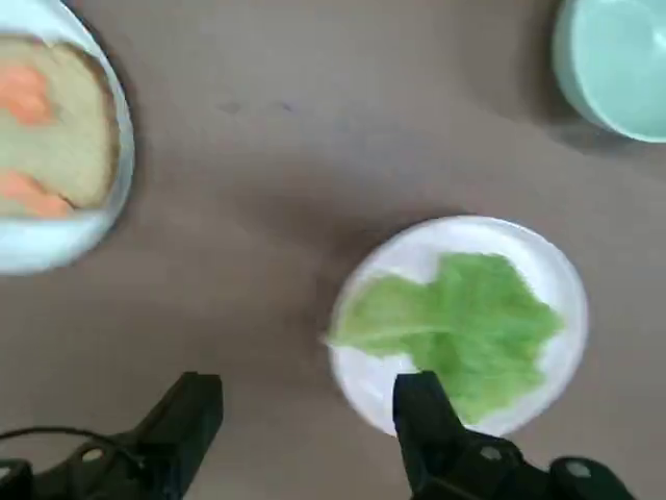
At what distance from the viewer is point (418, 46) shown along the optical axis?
25.4 cm

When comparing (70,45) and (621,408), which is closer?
(70,45)

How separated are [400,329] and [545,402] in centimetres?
13.7

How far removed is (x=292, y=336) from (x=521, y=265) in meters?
0.176

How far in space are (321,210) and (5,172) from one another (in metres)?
0.194

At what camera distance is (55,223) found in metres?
0.261

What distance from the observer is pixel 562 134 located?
0.892 ft

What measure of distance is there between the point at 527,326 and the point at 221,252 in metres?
0.228

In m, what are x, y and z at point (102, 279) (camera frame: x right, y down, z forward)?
(-0.168, 0.018, 0.287)

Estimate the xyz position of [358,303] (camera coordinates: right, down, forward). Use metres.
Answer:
(0.015, 0.034, 0.281)

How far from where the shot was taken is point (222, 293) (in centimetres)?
29.4

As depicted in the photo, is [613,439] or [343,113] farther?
[613,439]

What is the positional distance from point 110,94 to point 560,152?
0.956 feet

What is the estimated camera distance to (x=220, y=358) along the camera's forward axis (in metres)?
0.308

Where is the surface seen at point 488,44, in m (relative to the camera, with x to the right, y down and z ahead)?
(0.097, -0.134, 0.255)

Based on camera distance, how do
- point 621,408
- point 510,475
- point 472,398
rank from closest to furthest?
point 510,475, point 472,398, point 621,408

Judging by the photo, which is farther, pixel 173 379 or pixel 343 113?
pixel 173 379

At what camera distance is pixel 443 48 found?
0.834ft

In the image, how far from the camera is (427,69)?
257 millimetres

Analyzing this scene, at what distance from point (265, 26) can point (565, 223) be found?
244mm

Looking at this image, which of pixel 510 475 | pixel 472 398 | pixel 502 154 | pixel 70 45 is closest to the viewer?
pixel 510 475

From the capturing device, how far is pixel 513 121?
0.880ft

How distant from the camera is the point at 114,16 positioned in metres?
0.242
